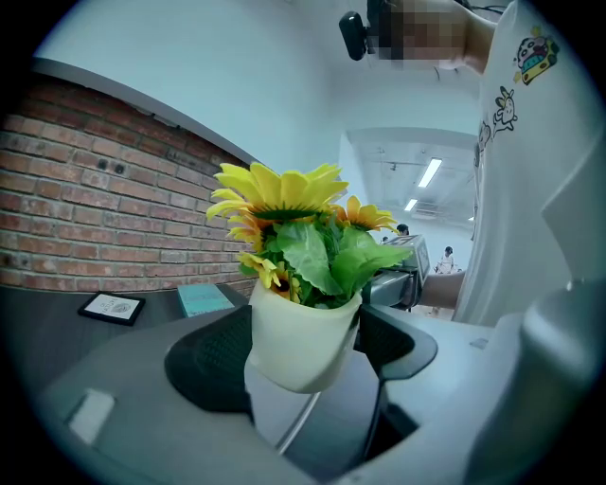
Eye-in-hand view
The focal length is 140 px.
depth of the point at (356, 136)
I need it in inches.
approx. 43.8 in
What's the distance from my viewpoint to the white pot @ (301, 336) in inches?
approx. 3.3 in
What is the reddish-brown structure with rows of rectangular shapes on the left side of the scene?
A brick wall
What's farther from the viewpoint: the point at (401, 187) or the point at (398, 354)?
the point at (401, 187)
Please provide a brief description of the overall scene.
A pale pot holding yellow flowers and green leaves stands in the centre of an indoor scene, between the dark fingers of a gripper. A person in a white garment with cartoon prints is partly visible on the right. A bright room with ceiling lights extends into the background.
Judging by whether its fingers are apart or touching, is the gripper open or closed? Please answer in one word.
Open
